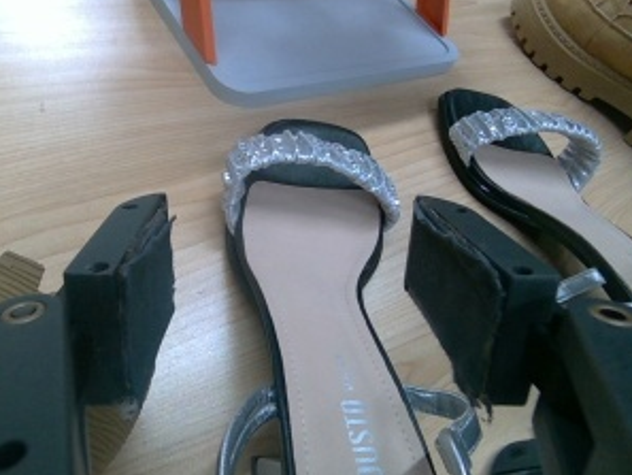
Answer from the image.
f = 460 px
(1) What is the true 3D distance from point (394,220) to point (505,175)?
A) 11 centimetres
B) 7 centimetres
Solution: A)
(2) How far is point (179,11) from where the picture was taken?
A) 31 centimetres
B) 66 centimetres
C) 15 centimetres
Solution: A)
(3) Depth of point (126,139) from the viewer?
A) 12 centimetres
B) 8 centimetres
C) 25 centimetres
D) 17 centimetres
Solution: C)
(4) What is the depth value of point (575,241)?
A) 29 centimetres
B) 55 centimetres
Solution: A)
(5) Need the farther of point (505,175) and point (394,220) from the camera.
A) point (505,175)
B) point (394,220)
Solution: A)
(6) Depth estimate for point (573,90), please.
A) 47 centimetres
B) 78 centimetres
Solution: A)
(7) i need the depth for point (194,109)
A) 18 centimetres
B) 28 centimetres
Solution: B)
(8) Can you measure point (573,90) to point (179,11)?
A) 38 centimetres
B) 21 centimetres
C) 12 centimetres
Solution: A)
